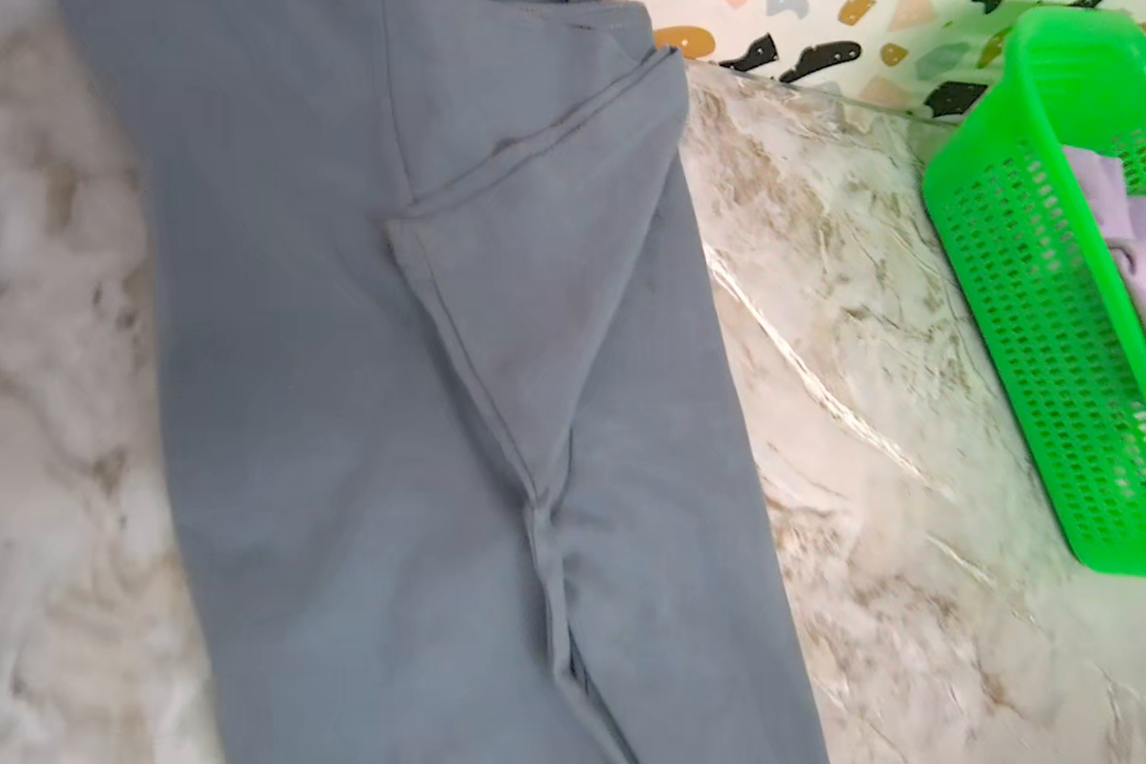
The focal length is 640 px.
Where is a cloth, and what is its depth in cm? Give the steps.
Pixel: (469, 494)
Opposite edges: (174, 515), (732, 388)
Size in the image = √((732 − 174)² + (515 − 388)²) = 572 px
Actual size ≈ 23.0 cm
Depth = focal length × actual size / size in the image = 640 × 23.0 / 572 = 25.7 cm
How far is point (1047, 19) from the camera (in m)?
0.390
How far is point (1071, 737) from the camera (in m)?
0.404
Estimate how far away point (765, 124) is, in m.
0.385
